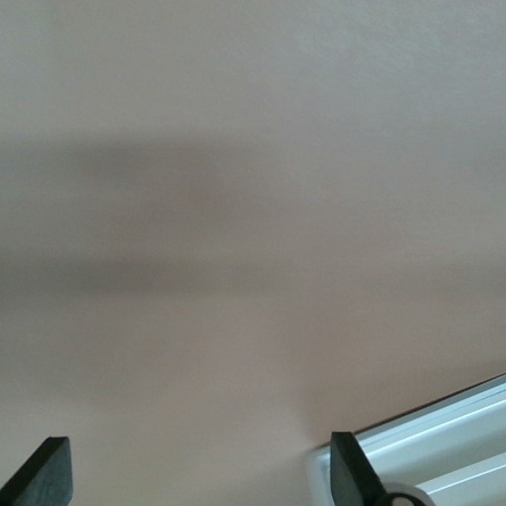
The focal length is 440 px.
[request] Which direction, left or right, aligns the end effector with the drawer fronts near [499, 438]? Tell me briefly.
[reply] Right, I think.
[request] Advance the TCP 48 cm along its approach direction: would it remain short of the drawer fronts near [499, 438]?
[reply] No.
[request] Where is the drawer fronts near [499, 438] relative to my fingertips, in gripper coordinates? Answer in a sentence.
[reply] It's 26.9 cm to the right, 11.5 cm down and 24.9 cm forward in the gripper's frame.
